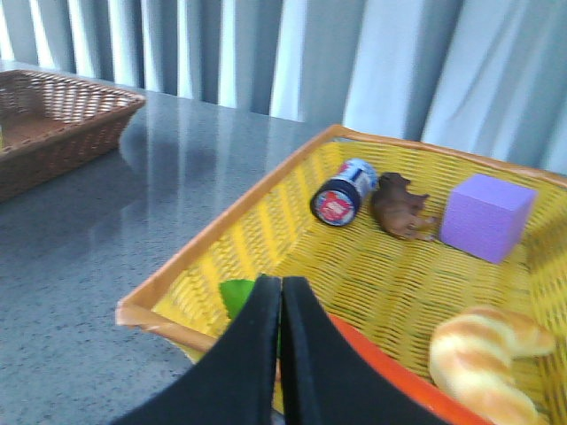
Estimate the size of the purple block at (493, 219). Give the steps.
Physical size ≈ 7.6 cm
Edges: (447, 204), (523, 229)
Size in the image = √((523 − 447)² + (229 − 204)²) = 80 px
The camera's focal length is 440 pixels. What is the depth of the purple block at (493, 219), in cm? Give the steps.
Depth = focal length × physical size / size in the image = 440 × 7.6 / 80 = 41.8 cm
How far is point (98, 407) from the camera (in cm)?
27.0
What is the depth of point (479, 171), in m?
0.483
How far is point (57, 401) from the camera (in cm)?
27.1
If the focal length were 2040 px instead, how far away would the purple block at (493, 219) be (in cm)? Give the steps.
Depth = focal length × physical size / size in the image = 2040 × 7.6 / 80 = 193.8 cm
